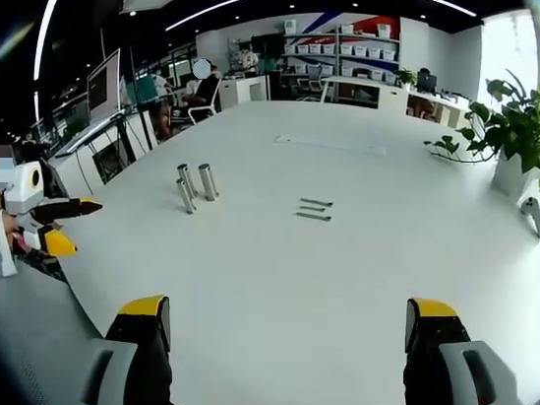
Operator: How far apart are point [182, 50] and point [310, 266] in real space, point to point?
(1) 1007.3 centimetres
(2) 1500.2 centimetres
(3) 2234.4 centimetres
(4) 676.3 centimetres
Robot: 4
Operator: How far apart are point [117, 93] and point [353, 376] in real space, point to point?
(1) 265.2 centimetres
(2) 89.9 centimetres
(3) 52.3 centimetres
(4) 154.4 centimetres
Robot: 2
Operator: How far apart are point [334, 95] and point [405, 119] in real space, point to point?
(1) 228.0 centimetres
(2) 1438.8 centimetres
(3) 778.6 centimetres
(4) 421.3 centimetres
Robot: 4
